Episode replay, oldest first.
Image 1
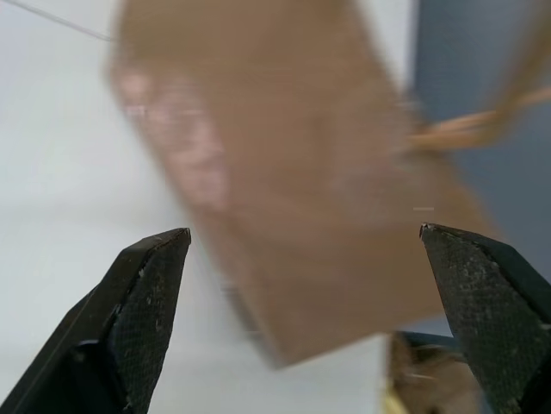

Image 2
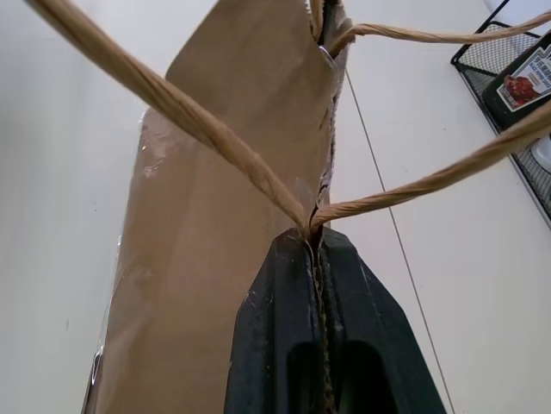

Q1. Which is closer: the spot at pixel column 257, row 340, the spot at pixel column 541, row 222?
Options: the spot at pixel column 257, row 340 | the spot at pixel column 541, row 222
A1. the spot at pixel column 257, row 340

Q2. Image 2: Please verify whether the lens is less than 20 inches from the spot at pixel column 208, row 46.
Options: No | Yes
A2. Yes

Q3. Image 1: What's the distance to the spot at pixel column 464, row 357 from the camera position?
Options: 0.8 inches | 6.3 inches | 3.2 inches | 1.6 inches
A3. 3.2 inches

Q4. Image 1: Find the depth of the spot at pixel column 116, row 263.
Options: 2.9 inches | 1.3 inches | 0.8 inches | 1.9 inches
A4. 2.9 inches

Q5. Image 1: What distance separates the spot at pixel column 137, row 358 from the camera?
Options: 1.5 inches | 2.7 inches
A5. 2.7 inches

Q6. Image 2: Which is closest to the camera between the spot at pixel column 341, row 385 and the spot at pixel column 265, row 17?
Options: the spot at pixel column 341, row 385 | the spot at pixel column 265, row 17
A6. the spot at pixel column 341, row 385

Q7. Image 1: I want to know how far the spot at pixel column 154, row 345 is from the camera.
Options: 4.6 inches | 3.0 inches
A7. 3.0 inches

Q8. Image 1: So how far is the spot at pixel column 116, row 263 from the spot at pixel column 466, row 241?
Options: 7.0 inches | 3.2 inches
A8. 3.2 inches

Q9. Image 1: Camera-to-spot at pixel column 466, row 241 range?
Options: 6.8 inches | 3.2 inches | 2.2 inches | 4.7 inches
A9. 3.2 inches

